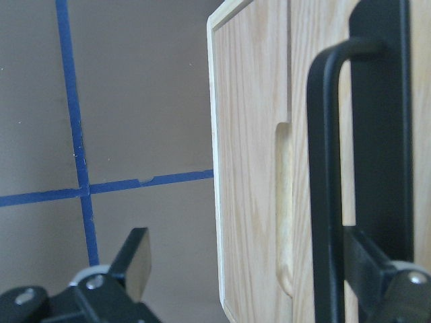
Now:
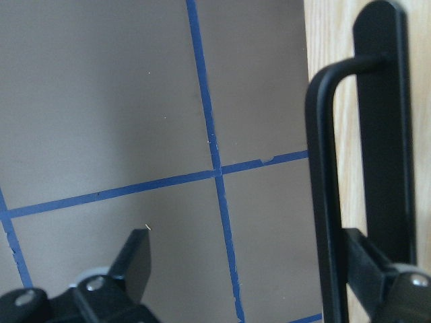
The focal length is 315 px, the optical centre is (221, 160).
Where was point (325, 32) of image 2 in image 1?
moved
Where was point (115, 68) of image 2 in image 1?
out of view
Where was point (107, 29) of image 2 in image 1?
out of view
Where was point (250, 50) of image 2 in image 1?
[130, 58]
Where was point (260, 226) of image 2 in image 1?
hidden
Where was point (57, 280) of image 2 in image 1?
out of view
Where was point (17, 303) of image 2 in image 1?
on the gripper
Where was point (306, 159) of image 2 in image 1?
[190, 182]
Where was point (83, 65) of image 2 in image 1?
out of view
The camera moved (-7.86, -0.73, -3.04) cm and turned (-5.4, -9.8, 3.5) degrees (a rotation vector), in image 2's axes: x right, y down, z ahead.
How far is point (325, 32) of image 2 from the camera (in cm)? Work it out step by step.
Same point in image 1: it moved, so can't triangulate
Depth by eye ≈ 21.8 cm
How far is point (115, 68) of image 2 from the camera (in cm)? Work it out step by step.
Same point in image 1: out of view, so can't triangulate
Depth by eye ≈ 33.5 cm
